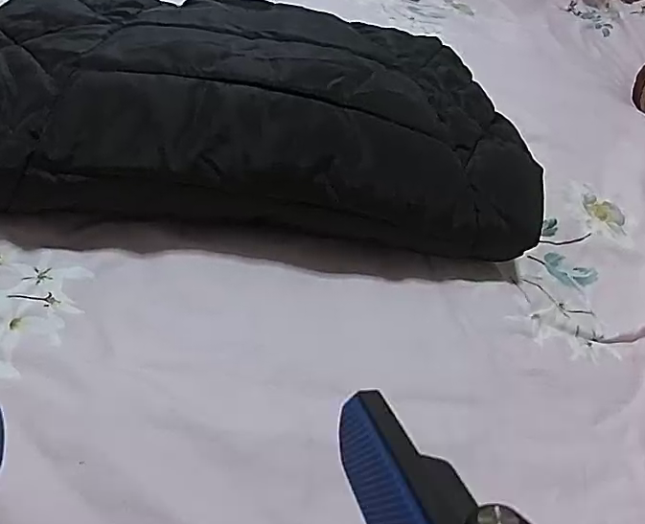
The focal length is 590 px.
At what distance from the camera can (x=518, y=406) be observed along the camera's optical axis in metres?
0.398

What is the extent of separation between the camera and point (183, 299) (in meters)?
0.364

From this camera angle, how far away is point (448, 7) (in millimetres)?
1025

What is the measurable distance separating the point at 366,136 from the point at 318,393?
0.186 meters

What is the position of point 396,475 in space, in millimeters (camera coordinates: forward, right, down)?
(93, 14, 35)

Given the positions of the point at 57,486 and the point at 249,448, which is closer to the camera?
the point at 57,486

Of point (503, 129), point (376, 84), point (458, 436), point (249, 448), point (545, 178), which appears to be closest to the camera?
point (249, 448)

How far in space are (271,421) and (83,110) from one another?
22.8 centimetres

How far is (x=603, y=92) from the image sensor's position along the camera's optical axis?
0.960m

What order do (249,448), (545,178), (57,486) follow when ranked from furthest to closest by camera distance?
1. (545,178)
2. (249,448)
3. (57,486)

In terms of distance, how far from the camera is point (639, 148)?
32.65 inches

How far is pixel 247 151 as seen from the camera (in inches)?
15.11

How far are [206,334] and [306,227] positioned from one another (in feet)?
0.372

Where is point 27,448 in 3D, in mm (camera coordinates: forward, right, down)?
(255, -142, 96)

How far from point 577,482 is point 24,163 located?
43.1 centimetres

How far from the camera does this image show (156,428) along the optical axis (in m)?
0.295

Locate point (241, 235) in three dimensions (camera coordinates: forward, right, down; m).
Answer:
(0.420, -0.058, -0.019)

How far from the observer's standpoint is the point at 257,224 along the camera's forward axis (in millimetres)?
433

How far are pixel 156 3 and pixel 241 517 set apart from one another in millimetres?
445

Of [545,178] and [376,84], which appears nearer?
[376,84]

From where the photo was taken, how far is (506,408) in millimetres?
393

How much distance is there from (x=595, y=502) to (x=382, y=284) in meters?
0.227

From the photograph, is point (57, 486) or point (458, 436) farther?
point (458, 436)
